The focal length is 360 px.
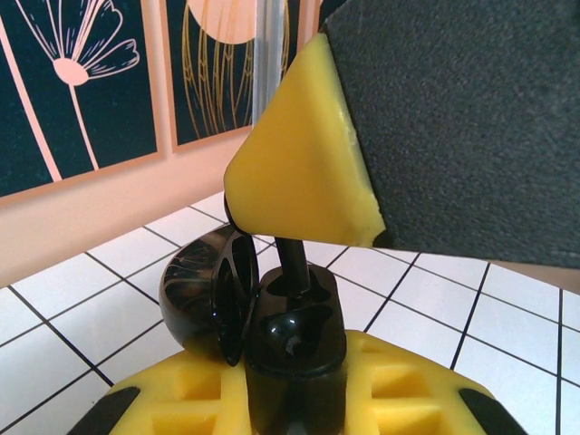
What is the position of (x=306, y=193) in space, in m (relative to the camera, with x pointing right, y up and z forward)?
(0.003, 0.005, 0.062)

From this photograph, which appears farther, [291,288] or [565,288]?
[565,288]

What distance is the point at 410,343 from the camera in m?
0.421

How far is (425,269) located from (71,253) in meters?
0.536

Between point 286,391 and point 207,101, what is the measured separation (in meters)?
0.663

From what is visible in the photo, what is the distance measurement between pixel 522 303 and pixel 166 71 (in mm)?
634

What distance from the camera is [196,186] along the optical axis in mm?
704

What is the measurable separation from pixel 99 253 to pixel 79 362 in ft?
0.650

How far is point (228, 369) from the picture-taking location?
0.068 metres

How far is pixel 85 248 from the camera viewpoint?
1.790ft

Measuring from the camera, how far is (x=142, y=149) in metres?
0.576

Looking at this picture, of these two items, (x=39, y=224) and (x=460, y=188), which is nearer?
(x=460, y=188)

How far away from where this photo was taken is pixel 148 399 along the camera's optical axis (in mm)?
60

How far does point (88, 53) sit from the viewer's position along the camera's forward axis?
46.2cm

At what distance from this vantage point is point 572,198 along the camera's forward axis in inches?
1.77

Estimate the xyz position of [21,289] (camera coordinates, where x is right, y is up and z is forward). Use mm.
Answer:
(-340, -89, 452)

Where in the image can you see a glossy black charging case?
(294, 363)

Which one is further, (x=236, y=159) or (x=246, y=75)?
(x=246, y=75)

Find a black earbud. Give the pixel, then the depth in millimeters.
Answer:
(201, 294), 67 millimeters
